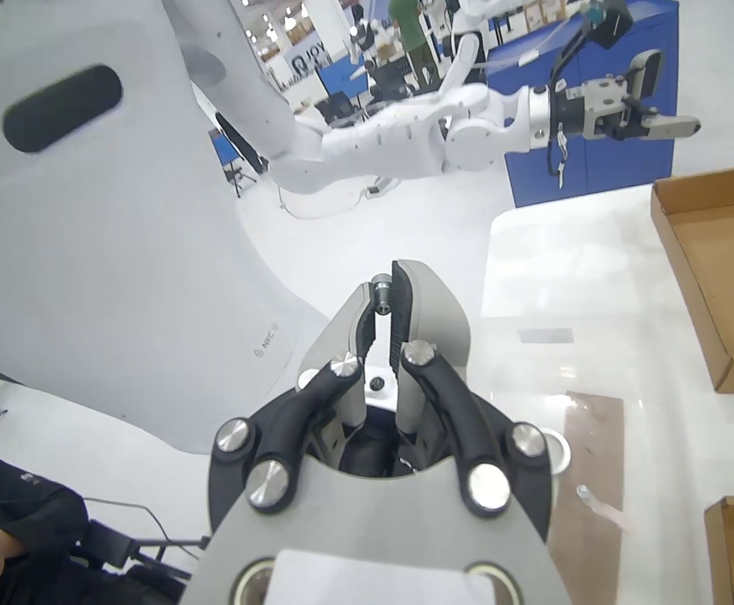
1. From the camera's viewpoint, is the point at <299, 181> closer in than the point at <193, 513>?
Yes.
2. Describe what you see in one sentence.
A gripper with grey and black fingers pinches a small metal part above a white work surface with cardboard boxes at its edge, while another white robot arm reaches across a busy workshop behind it.
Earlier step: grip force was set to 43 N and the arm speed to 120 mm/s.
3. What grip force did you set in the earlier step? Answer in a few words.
43 N
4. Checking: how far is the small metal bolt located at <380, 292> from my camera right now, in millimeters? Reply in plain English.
Seen from the camera, the small metal bolt located at <380, 292> lies at a depth of 123 mm.
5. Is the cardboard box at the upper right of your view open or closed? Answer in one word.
Open
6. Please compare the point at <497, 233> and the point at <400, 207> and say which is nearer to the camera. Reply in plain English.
Out of the point at <497, 233> and the point at <400, 207>, closest to the camera is the point at <497, 233>.
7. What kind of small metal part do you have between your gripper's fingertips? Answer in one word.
Bolt
